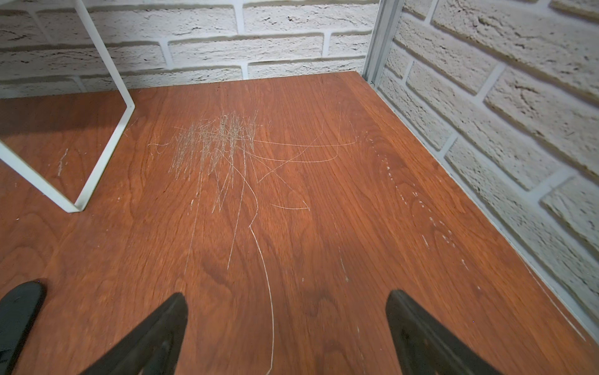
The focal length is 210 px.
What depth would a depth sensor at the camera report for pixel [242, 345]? Depth: 155 millimetres.
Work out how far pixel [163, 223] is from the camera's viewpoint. Maybe 219 millimetres.
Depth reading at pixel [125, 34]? Roughly 364 millimetres.
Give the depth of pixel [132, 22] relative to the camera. Depth: 355 millimetres.
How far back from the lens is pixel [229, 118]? The depth is 340 millimetres.
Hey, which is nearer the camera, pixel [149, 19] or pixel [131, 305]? pixel [131, 305]
